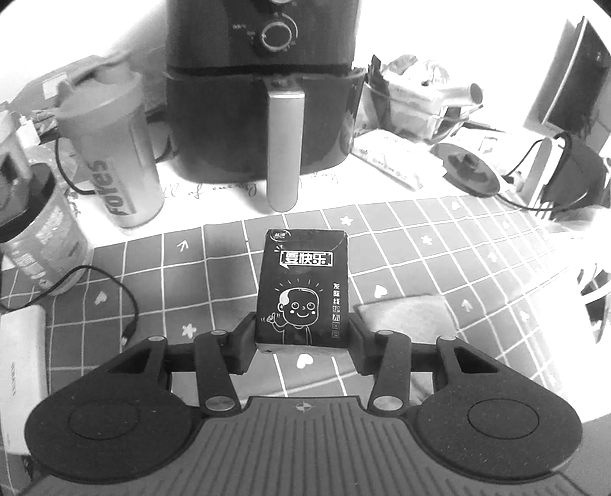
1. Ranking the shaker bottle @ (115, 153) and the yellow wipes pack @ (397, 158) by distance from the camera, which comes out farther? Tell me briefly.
Probably the yellow wipes pack.
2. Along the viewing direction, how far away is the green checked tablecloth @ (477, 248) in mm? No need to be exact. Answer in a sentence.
The depth is 343 millimetres.
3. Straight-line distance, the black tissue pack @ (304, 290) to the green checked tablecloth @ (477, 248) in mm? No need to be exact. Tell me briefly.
Around 315 millimetres.
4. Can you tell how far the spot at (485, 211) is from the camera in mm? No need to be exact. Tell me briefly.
Approximately 396 millimetres.
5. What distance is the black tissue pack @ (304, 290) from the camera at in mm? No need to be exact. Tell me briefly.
Roughly 145 millimetres.
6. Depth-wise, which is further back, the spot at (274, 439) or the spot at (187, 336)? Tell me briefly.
Farther: the spot at (187, 336)
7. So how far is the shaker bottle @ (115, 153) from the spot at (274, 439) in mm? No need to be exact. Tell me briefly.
Straight line: 261 millimetres.
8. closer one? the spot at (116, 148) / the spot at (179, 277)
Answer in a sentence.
The spot at (116, 148) is the nearer one.
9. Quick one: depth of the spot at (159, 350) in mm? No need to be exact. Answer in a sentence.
I'd estimate 82 millimetres.
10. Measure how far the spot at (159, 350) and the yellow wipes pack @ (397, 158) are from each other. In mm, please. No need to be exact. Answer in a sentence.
I'd say 395 millimetres.
